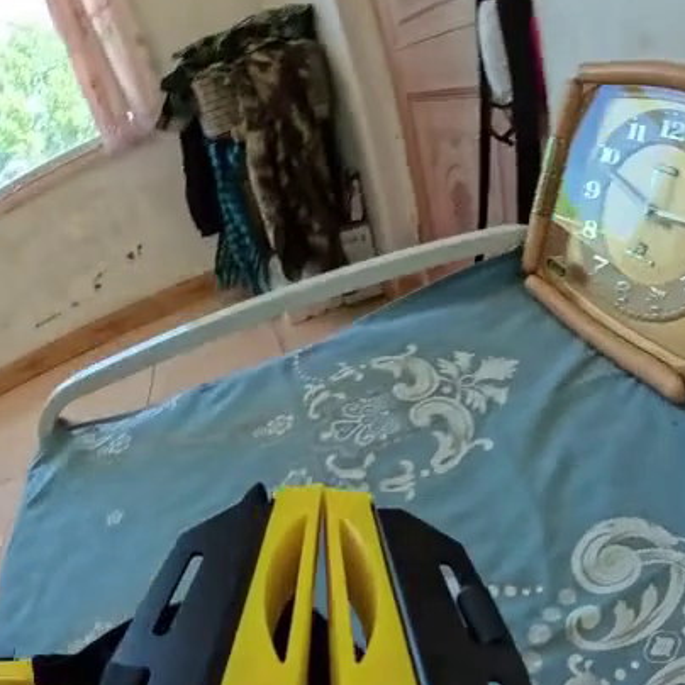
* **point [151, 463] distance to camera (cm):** 64
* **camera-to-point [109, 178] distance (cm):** 266
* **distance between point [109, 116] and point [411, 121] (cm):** 175
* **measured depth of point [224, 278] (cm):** 280
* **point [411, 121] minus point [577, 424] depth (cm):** 117
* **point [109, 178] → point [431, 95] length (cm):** 203
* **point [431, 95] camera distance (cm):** 145
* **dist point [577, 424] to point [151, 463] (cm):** 57
